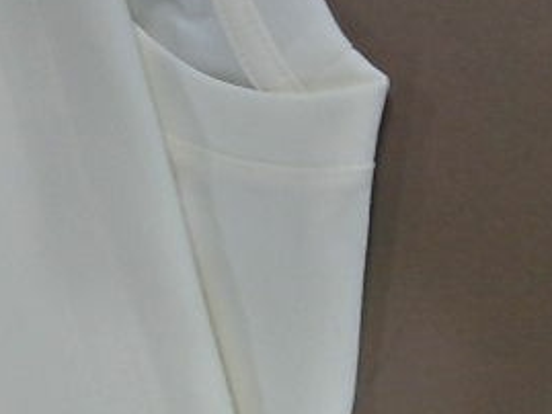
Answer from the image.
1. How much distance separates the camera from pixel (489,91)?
It's about 24.1 cm away.
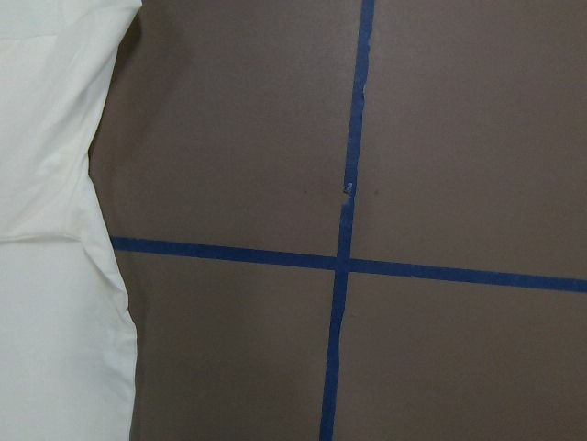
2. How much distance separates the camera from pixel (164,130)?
It's about 32.2 cm away.
